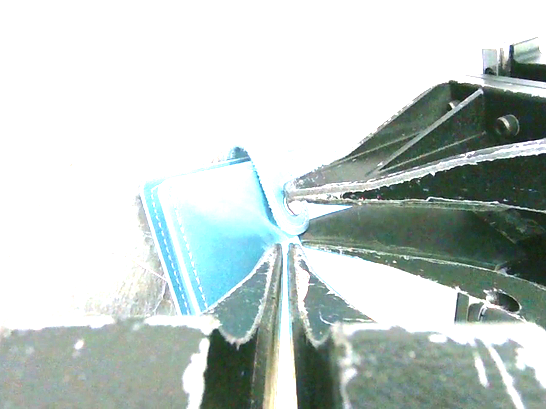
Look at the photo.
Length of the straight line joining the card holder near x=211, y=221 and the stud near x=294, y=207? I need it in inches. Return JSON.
{"result_in": 1.5}
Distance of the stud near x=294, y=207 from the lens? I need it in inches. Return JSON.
{"result_in": 6.1}
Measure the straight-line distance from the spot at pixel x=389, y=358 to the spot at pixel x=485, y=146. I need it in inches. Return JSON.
{"result_in": 4.6}
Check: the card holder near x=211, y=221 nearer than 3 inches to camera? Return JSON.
{"result": false}
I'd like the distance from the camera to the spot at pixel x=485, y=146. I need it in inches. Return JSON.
{"result_in": 4.8}
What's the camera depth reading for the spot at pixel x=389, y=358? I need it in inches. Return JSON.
{"result_in": 1.2}
